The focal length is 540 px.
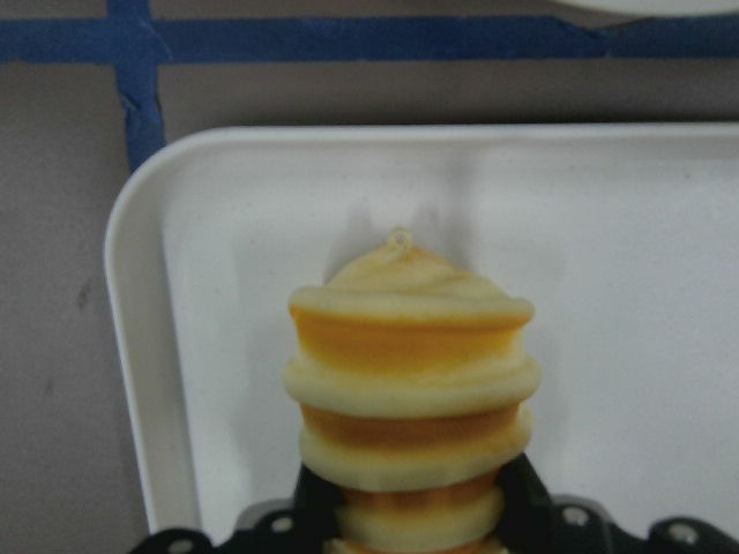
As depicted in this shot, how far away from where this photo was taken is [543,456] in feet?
0.545

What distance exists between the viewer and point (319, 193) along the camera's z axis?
13.8 cm

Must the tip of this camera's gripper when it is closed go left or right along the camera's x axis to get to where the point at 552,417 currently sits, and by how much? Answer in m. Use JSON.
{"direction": "right", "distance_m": 0.043}

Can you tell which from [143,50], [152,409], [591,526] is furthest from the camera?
[152,409]

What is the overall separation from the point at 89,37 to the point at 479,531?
0.149 m

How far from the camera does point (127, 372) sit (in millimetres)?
139

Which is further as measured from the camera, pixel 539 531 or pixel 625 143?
pixel 625 143

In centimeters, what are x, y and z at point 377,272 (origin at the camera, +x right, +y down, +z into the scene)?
(0.1, -0.1, 13.3)

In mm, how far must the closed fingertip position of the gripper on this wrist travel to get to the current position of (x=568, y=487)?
52

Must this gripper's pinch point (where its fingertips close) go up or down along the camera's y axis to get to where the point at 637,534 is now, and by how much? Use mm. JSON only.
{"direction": "down", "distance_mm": 28}

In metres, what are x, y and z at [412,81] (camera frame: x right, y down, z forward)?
(0.010, -0.048, 0.133)

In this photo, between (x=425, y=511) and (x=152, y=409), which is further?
(x=152, y=409)

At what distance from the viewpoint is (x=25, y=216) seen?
5.50 inches

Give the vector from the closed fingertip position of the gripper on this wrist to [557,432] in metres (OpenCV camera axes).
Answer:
(0.045, -0.010, 0.003)

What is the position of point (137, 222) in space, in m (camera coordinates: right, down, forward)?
(-0.058, -0.014, 0.132)

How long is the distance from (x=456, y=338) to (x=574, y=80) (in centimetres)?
7.2

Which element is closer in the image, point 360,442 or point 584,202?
point 360,442

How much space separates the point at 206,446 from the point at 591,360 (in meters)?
0.116

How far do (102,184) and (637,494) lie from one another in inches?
7.24

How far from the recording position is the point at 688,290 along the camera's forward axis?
151 millimetres

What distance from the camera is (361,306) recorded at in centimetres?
12.1

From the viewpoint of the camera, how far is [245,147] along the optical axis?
0.130m

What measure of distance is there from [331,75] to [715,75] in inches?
3.81

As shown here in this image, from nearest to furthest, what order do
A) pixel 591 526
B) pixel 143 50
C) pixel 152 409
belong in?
1. pixel 591 526
2. pixel 143 50
3. pixel 152 409

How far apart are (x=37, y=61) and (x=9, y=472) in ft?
0.398

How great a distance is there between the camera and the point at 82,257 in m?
0.144

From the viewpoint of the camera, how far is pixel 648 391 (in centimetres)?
16.0
